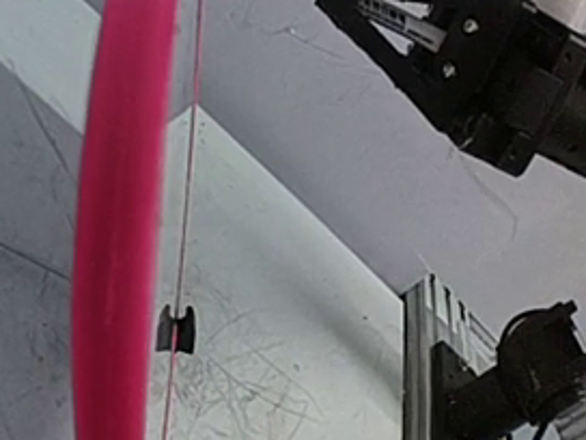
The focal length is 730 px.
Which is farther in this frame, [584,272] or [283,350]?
[584,272]

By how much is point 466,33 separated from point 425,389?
0.44m

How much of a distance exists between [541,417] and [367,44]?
0.42 m

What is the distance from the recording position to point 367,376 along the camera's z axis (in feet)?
2.08

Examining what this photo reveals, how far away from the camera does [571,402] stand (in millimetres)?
590

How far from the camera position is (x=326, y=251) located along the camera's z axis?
2.376ft

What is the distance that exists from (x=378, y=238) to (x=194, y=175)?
25.2cm

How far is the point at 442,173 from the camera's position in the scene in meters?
0.75

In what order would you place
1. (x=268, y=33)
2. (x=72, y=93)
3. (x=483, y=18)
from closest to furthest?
(x=483, y=18), (x=72, y=93), (x=268, y=33)

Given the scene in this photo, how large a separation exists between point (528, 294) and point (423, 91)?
57.3 centimetres

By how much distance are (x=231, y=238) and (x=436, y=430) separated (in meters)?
0.25

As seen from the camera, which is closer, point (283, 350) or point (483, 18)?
point (483, 18)

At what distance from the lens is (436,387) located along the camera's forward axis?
26.65 inches

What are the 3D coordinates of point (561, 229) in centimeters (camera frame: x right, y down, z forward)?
(29.6, 1.6, 77.7)

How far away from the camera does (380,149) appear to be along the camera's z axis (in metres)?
0.74

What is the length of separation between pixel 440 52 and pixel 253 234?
1.175 ft

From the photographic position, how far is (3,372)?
0.35 meters

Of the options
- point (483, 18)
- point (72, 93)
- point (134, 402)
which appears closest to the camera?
point (134, 402)

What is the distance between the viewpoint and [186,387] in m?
0.46

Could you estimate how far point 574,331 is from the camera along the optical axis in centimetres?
60.6

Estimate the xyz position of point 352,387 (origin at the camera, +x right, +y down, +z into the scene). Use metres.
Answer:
(0.052, 0.139, 0.608)

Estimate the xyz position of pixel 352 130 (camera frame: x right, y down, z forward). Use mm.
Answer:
(60, -89, 738)

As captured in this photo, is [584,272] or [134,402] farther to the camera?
[584,272]
